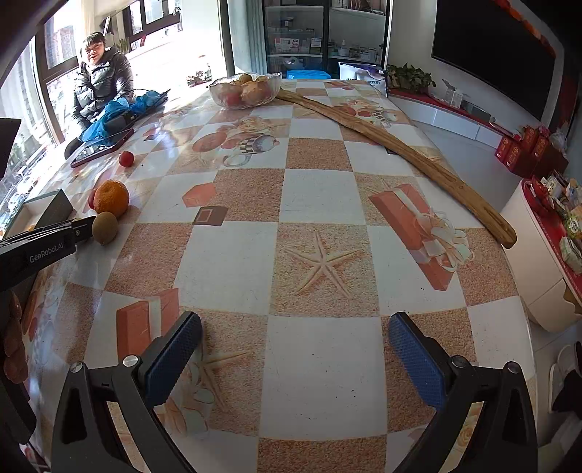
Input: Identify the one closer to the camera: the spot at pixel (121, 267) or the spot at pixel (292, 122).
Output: the spot at pixel (121, 267)
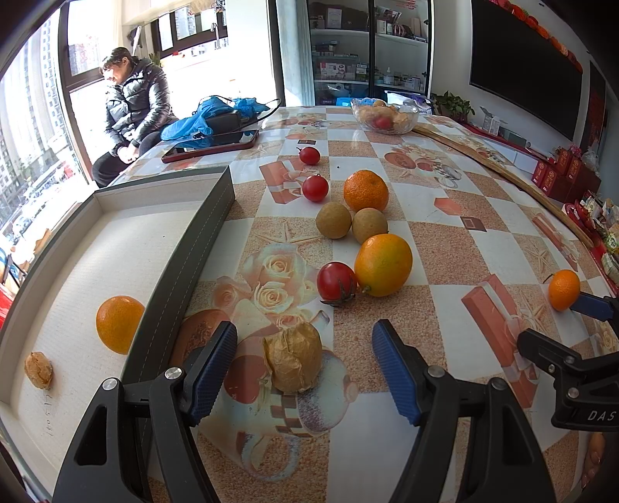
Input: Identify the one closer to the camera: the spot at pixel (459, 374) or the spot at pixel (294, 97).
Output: the spot at pixel (459, 374)
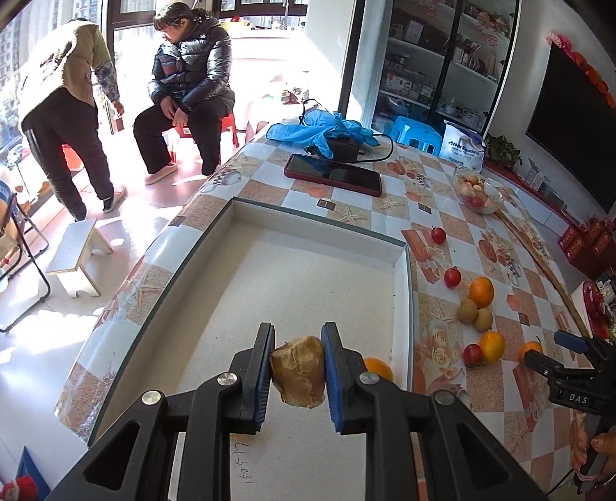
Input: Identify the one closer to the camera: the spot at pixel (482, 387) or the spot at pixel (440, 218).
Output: the spot at pixel (482, 387)
